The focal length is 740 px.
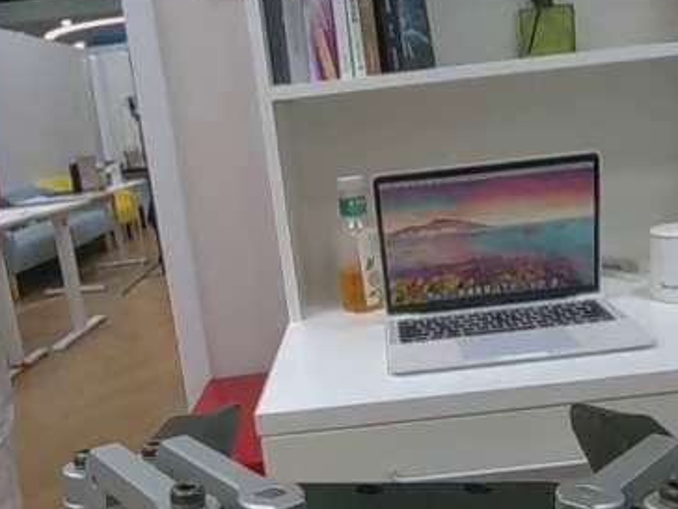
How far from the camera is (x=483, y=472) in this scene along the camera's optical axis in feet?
2.54

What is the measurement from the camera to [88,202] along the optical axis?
4.61m

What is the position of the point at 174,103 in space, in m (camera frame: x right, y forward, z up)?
(-0.289, 1.302, 0.265)

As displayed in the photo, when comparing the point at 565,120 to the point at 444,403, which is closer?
the point at 444,403

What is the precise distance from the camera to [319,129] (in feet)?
4.23

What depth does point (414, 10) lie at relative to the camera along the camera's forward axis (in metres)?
1.17

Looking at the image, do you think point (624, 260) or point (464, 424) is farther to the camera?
point (624, 260)

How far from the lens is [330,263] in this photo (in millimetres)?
1328

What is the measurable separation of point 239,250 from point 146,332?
115.79 inches

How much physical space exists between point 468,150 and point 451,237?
33.1cm

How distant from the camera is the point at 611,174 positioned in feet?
4.18

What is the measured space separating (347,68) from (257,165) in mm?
271

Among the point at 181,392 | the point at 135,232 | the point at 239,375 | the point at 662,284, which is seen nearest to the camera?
the point at 662,284

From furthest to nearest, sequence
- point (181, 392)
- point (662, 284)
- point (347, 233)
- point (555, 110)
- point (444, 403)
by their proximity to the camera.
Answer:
1. point (181, 392)
2. point (555, 110)
3. point (347, 233)
4. point (662, 284)
5. point (444, 403)

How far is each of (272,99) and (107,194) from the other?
14.566 feet

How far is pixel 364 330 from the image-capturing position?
3.368ft

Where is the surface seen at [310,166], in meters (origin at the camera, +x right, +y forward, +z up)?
(-0.050, 1.303, 0.155)

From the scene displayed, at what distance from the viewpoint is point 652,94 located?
4.106ft

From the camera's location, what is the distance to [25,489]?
7.638ft

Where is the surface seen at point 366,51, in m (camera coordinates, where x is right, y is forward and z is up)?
(0.040, 1.071, 0.297)

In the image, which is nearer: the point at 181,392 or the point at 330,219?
the point at 330,219

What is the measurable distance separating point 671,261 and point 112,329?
375.5 centimetres

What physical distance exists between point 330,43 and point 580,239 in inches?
18.19
